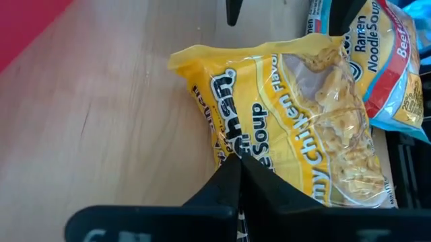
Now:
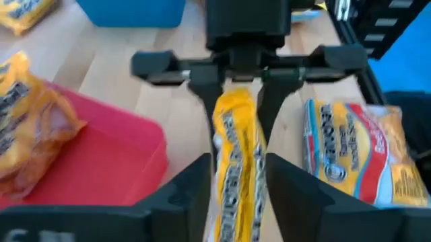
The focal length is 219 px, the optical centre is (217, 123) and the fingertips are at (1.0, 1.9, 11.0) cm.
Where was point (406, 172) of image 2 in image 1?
[418, 85]
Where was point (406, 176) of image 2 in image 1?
[417, 89]
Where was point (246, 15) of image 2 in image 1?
out of view
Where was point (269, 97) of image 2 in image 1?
out of view
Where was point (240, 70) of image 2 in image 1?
out of view
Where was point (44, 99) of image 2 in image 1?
out of view
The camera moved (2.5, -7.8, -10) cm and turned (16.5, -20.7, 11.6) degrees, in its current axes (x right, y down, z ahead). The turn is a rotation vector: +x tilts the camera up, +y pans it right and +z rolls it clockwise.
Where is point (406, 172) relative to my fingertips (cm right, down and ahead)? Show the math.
Same point in image 1: (418, 85)
Lens distortion: small
Corrected for the turn = (418, 85) rotated by (-16.5, 20.7, -11.6) degrees = (613, 74)
Shift in x = 613 - 406 = 207 px
Pixels from centre = 613 - 217 = 396 px
Depth = (focal length · move right - pixels from centre · move ahead) / shift = (219 · 2.5 - 396 · (-10)) / 207 = (547.5 - (-3960)) / 207 = 4507.5 / 207 = 21.8 cm
Right of the camera ≈ 19.1 cm
Down from the camera ≈ 5.0 cm
Offset = (right, down, depth) - fingertips = (19.1, 5.0, 21.8) - (1.0, 1.9, 11.0) = (18.1, 3.1, 10.8) cm
Is that point where the fingertips would close? no
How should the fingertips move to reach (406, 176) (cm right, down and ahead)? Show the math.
Same point in image 1: (417, 89)
Lens distortion: small
Corrected for the turn = (417, 89) rotated by (-16.5, 20.7, -11.6) degrees = (615, 80)
Shift in x = 615 - 406 = 209 px
Pixels from centre = 615 - 217 = 398 px
Depth = (focal length · move right - pixels from centre · move ahead) / shift = (219 · 2.5 - 398 · (-10)) / 209 = (547.5 - (-3980)) / 209 = 4527.5 / 209 = 21.7 cm
Right of the camera ≈ 19.0 cm
Down from the camera ≈ 5.3 cm
Offset = (right, down, depth) - fingertips = (19.0, 5.3, 21.7) - (1.0, 1.9, 11.0) = (18.0, 3.4, 10.7) cm
Is that point where the fingertips would close? no
